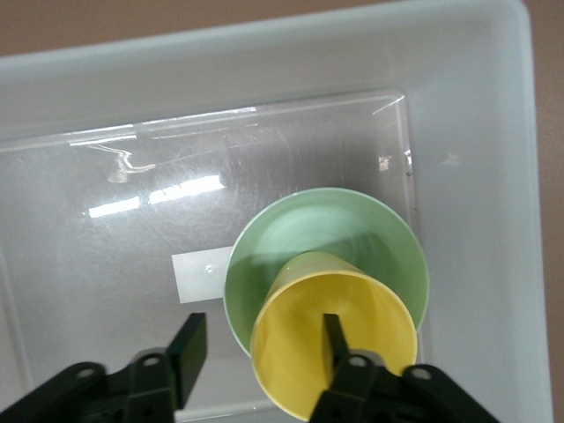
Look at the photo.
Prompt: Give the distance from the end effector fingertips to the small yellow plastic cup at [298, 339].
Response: Approximately 55 mm.

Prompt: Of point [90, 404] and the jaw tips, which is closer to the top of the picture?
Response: The jaw tips are closer to the top edge than point [90, 404].

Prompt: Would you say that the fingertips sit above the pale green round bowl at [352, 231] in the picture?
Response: Nope.

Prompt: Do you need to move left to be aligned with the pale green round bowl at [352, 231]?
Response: nope

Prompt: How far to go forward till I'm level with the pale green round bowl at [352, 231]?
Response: Something like 81 mm.

